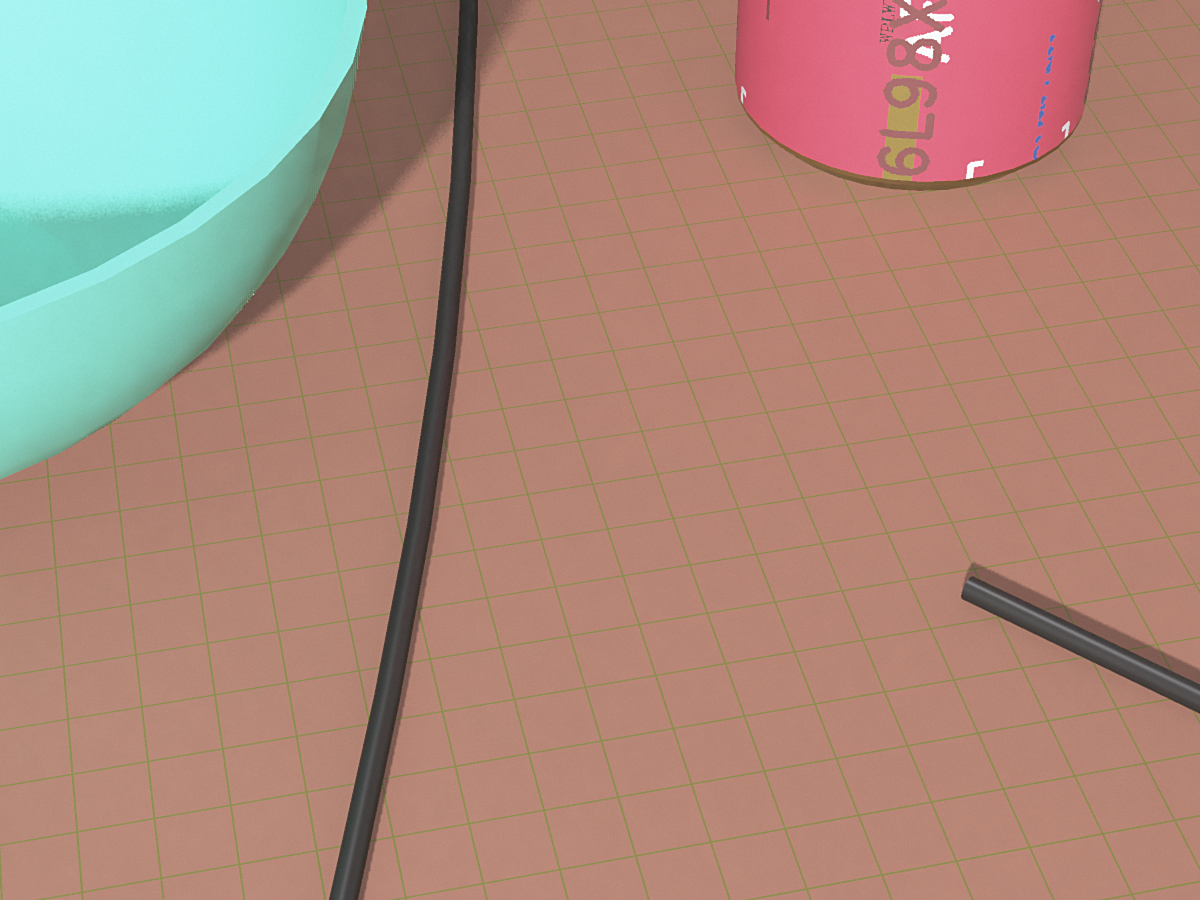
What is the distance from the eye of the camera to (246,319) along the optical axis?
1.338 feet

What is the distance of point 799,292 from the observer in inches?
16.26

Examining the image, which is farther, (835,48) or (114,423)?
(835,48)

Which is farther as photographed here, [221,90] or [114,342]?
[221,90]

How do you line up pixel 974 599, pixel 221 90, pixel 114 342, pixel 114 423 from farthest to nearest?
pixel 221 90
pixel 114 423
pixel 974 599
pixel 114 342

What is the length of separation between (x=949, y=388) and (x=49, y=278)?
154 mm

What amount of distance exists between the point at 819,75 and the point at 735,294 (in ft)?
0.14

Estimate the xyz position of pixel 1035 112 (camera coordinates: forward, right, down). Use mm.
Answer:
(426, 77, -60)

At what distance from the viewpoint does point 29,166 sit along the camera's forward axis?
16.95 inches

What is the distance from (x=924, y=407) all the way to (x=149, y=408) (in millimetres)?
126

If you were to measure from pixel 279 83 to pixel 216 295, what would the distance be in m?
0.07

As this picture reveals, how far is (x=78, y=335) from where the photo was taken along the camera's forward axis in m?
0.32

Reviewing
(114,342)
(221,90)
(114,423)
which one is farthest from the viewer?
(221,90)

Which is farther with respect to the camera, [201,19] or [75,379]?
[201,19]

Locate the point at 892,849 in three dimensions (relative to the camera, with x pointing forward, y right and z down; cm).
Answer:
(32.3, 3.9, 5.4)

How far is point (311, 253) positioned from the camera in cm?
42.2

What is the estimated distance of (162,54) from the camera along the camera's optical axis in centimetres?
42.5

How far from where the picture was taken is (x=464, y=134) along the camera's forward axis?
442 millimetres

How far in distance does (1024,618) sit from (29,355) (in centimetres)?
14.7

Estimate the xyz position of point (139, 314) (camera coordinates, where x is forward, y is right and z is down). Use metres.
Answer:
(0.325, -0.062, -0.018)

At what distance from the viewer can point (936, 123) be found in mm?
420

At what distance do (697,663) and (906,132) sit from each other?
121 millimetres

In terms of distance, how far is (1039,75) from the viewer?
420 millimetres
